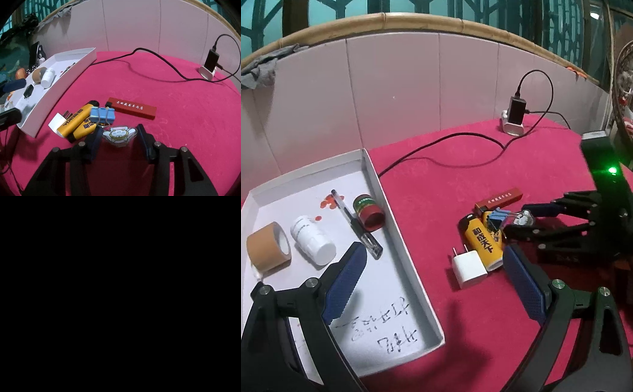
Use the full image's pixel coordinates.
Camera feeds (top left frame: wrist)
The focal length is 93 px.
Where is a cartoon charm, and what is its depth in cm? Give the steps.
Location: (119, 134)
Endpoints: (102, 136), (135, 136)
Span in pixels = 135 - 102 = 33 px
Real span: about 4.1 cm
Depth = focal length * real span / span in pixels = 93 * 4.1 / 33 = 11.6 cm
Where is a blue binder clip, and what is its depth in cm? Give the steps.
Location: (102, 115)
Endpoints: (89, 116), (115, 118)
Span in pixels = sqrt((115 - 89)^2 + (118 - 116)^2) = 26 px
Real span: about 3.4 cm
Depth = focal length * real span / span in pixels = 93 * 3.4 / 26 = 12.2 cm
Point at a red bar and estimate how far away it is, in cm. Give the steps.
Location: (132, 108)
Endpoints: (111, 104), (156, 113)
Span in pixels = sqrt((156 - 111)^2 + (113 - 104)^2) = 46 px
Real span: about 6.9 cm
Depth = focal length * real span / span in pixels = 93 * 6.9 / 46 = 14.0 cm
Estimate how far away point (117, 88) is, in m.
0.185
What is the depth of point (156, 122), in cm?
13.0
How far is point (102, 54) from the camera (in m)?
0.320
